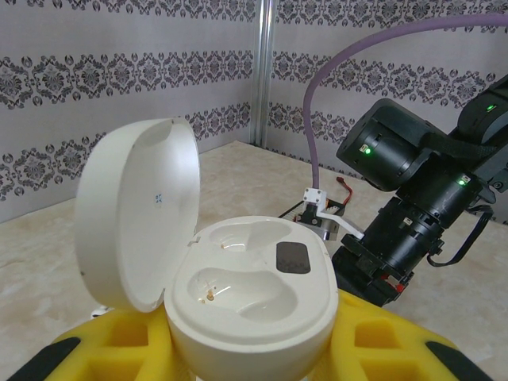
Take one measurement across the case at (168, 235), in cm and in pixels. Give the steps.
True size ~ 5.9 cm
Endpoints: (87, 164), (315, 362)
Size in pixels = sqrt((315 - 87)**2 + (362 - 164)**2) = 302 px
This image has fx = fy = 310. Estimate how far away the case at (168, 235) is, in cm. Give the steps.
Depth = focal length * true size / size in pixels = 310 * 5.9 / 302 = 6.1 cm
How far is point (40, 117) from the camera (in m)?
0.485
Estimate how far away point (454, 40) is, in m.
0.577
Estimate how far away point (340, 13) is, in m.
0.683
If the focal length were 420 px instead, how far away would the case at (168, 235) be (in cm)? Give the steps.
Depth = focal length * true size / size in pixels = 420 * 5.9 / 302 = 8.2 cm
